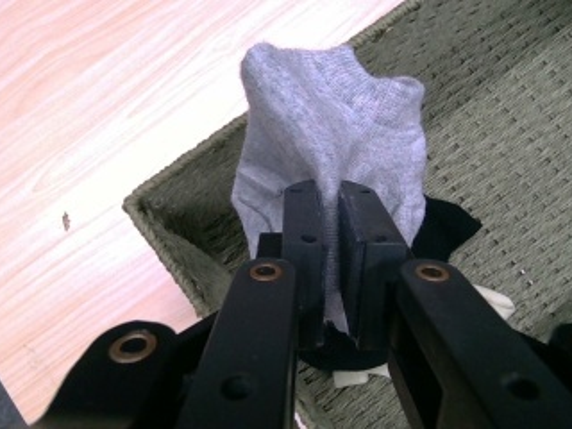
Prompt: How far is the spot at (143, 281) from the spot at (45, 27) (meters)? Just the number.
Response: 0.247

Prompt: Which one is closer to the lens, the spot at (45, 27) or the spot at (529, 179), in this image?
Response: spot at (529, 179)

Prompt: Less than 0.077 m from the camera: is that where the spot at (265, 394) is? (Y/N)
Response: Y

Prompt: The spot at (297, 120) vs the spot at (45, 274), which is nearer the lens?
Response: spot at (297, 120)

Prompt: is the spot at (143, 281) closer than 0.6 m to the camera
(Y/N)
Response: Y

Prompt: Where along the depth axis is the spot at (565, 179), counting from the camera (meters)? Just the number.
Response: 0.297

